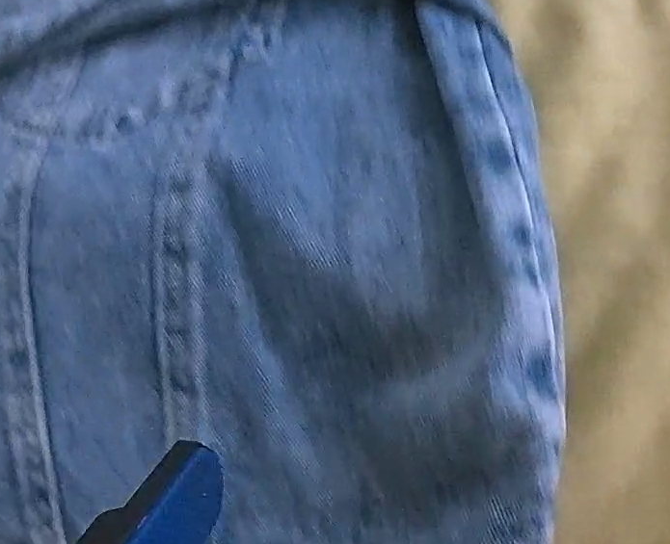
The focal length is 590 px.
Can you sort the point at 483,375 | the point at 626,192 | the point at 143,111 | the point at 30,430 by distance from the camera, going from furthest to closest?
the point at 143,111 > the point at 30,430 > the point at 626,192 > the point at 483,375

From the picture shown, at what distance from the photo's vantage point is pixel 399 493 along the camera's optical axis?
135 millimetres

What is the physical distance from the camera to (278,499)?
0.487 feet

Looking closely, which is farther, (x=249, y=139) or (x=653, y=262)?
(x=249, y=139)

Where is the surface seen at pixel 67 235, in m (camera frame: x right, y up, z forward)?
(-0.089, 0.012, 0.183)

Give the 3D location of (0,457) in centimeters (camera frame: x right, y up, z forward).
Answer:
(-11.7, -6.1, 17.3)

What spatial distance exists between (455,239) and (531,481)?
0.062m

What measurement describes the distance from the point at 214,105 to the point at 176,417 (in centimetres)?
9.8

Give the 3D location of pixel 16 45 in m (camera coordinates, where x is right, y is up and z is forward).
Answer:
(-0.161, 0.105, 0.246)

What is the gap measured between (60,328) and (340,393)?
3.75 inches

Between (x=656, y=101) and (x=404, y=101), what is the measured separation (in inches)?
3.10

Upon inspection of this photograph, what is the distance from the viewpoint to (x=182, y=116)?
19.1cm

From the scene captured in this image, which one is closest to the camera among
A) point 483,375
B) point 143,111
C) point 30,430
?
point 483,375

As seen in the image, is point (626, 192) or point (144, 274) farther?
point (144, 274)

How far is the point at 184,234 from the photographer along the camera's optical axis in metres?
0.172

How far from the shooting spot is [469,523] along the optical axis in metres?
0.123

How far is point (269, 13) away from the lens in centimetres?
20.7

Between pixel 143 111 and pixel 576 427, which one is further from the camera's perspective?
pixel 143 111

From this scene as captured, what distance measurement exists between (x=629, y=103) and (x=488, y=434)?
0.111 metres

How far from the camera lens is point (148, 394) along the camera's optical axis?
16.6cm

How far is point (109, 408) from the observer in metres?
0.168

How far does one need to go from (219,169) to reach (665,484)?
0.151 meters

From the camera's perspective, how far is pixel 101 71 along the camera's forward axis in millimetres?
218
